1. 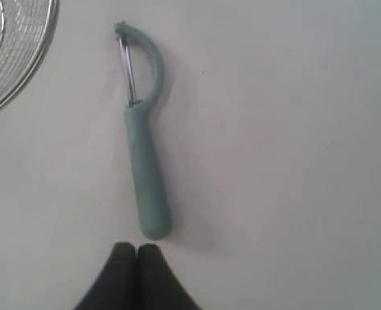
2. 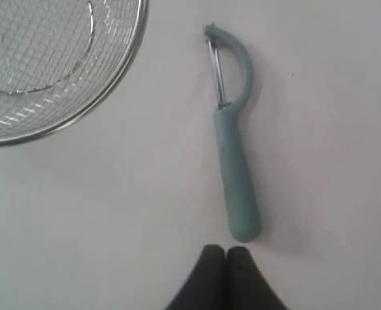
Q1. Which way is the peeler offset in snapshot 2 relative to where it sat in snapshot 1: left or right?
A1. right

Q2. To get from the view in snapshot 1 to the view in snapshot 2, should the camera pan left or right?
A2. left

